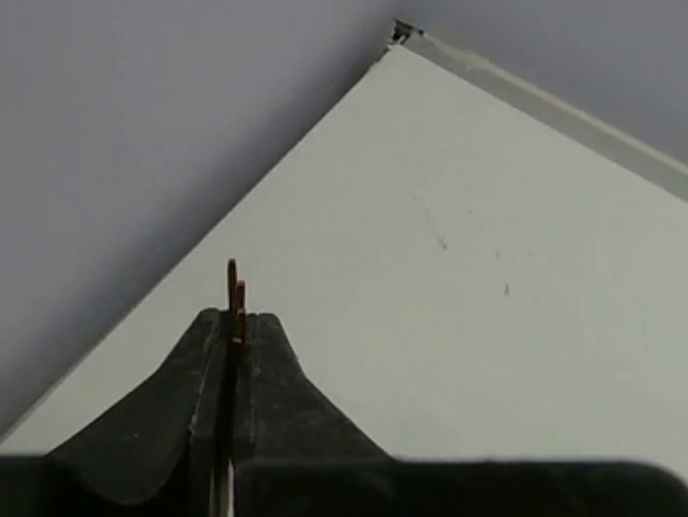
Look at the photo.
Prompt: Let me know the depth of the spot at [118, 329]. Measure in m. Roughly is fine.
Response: approx. 0.48 metres

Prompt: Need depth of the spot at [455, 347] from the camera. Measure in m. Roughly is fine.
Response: approx. 0.49 metres

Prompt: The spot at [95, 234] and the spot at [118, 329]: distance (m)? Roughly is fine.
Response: approx. 0.07 metres

